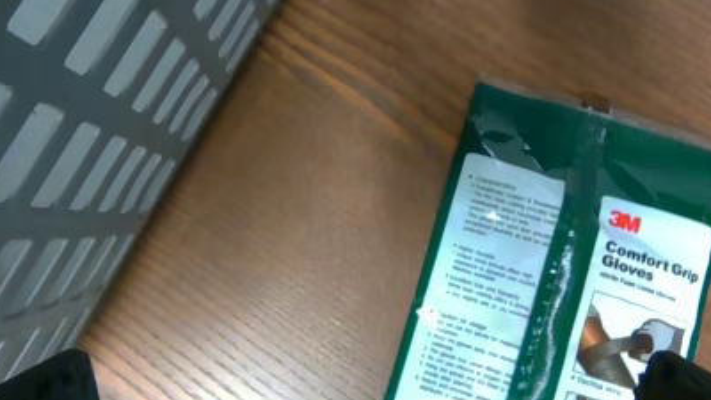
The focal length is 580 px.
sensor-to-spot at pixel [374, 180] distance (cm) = 29.9
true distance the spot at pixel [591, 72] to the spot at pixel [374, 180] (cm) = 12.9
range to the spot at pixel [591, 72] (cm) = 30.1
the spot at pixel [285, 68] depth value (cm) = 30.6
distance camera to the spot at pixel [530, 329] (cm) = 27.4
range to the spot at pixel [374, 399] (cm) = 28.7
